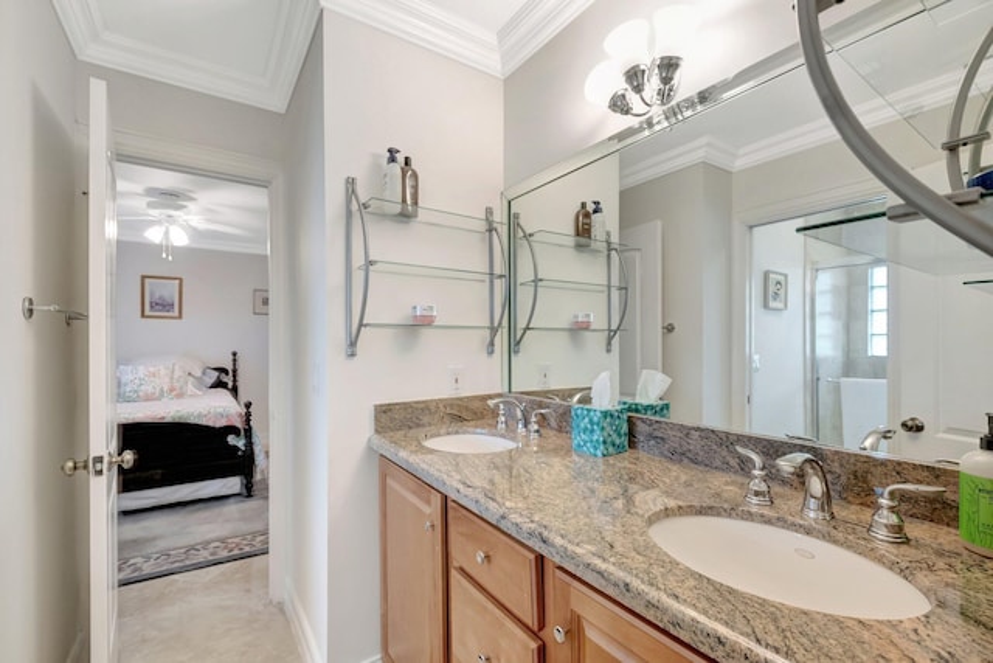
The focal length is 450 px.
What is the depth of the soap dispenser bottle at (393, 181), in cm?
167.9
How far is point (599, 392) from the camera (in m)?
1.538
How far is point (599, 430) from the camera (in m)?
1.401
